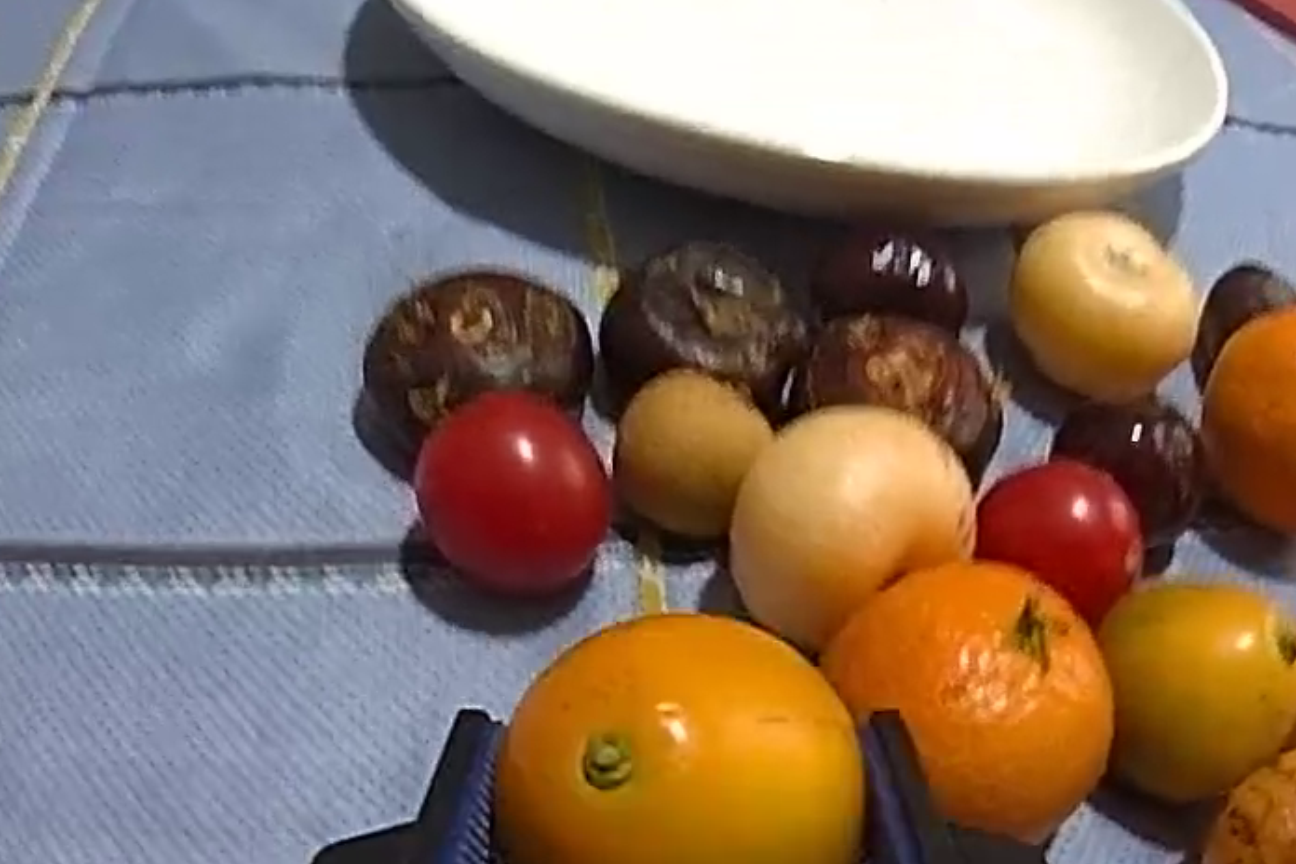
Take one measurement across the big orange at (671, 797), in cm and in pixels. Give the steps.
True span ≈ 3.5 cm
Endpoints: (496, 797), (863, 797)
Apparent span = 863 - 496 = 367 px
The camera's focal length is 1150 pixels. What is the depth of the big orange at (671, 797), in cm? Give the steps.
Distance from the camera = focal length * true span / apparent span = 1150 * 3.5 / 367 = 11.0 cm
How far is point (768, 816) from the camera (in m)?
0.101
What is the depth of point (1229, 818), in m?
0.153
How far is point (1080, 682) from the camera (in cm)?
15.3
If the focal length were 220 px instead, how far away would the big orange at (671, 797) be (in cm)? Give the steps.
Distance from the camera = focal length * true span / apparent span = 220 * 3.5 / 367 = 2.1 cm
